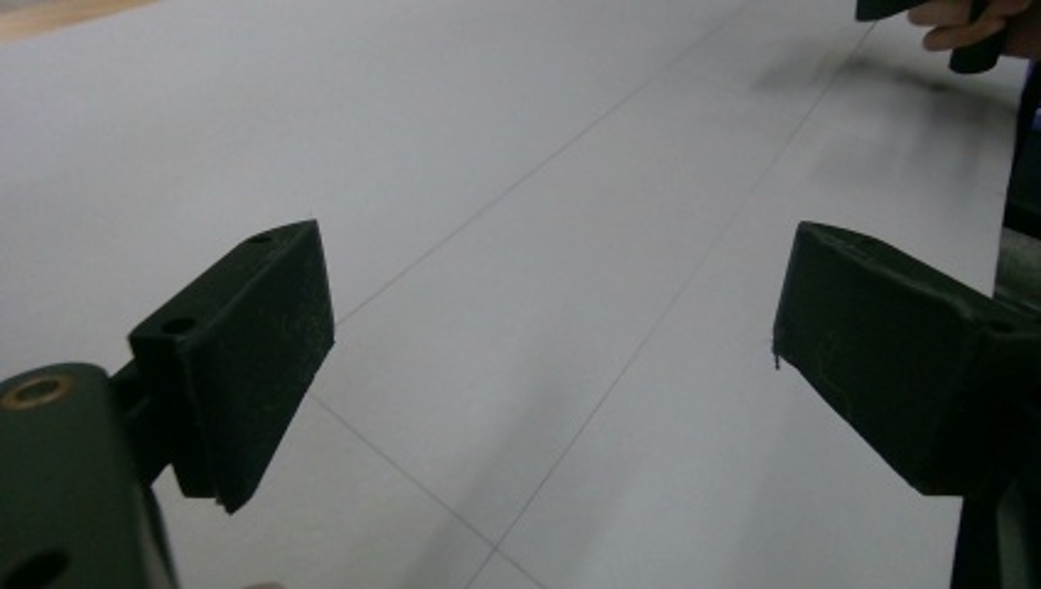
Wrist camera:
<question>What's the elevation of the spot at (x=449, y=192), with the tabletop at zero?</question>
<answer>Around 0.0 centimetres</answer>
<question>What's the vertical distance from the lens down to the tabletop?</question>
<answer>Around 15.4 centimetres</answer>
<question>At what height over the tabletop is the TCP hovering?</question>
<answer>Around 7.7 centimetres</answer>
